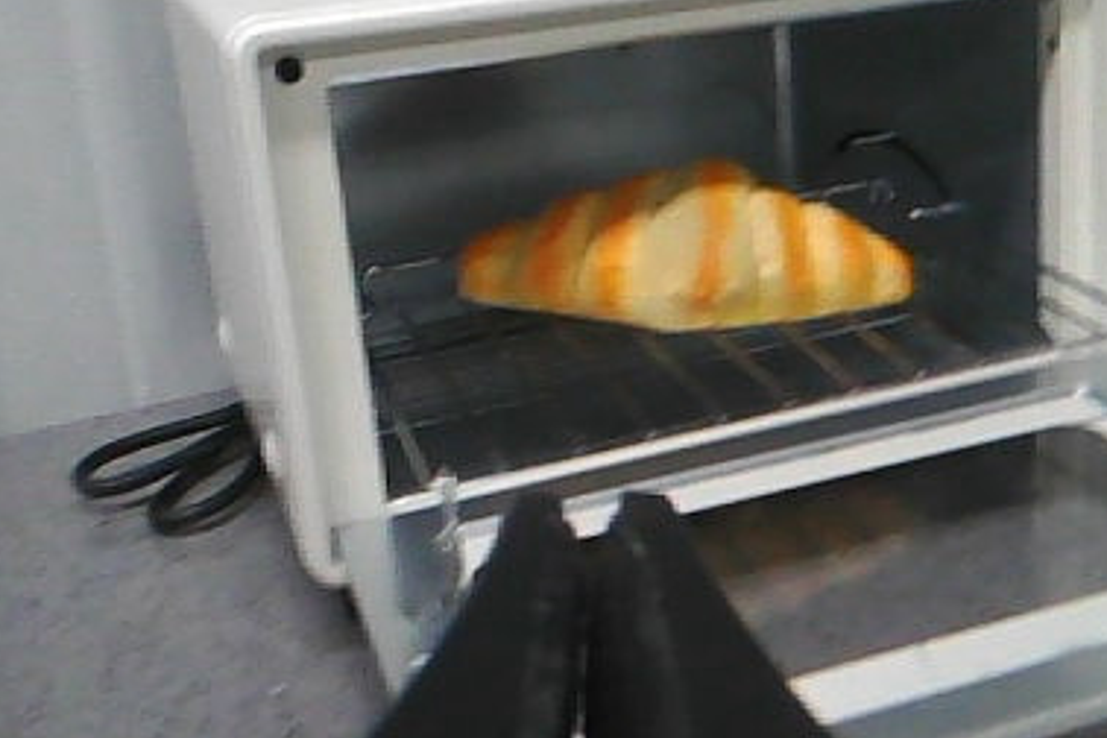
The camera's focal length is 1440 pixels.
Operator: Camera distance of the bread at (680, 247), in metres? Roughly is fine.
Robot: 0.46 metres from the camera.
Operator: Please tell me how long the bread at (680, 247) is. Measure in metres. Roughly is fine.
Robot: 0.14 metres.
